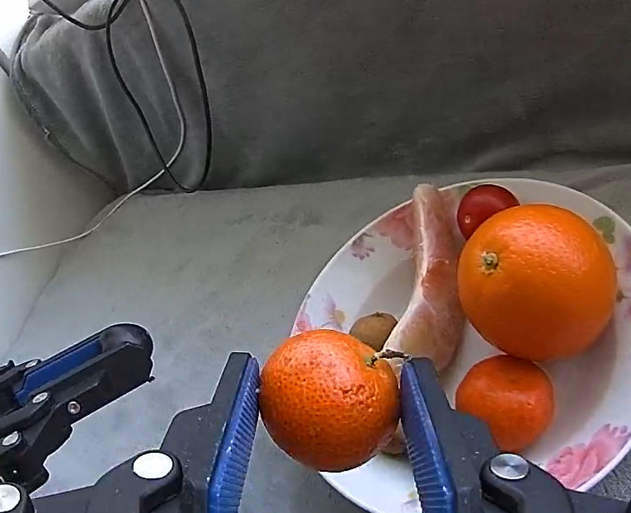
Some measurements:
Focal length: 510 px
Query: Hey, which is nearer the camera, the point at column 450, row 379 or the large orange at column 538, row 282?
Result: The large orange at column 538, row 282
Query: Hey, which is nearer the camera, the point at column 464, row 203 or the smaller mandarin at column 505, row 402?
Result: The smaller mandarin at column 505, row 402
Query: Hey, which is nearer the camera, the point at column 512, row 475 or the point at column 281, row 402?
Result: The point at column 512, row 475
Query: Hey, which is nearer the camera, the point at column 40, row 265 or the point at column 528, row 507?
Result: The point at column 528, row 507
Query: depth from camera for the point at column 117, row 209
Answer in m.
Result: 0.513 metres
Query: how far the smaller mandarin at column 505, row 402 from the large orange at column 538, row 282
Answer in m.
Result: 0.050 metres
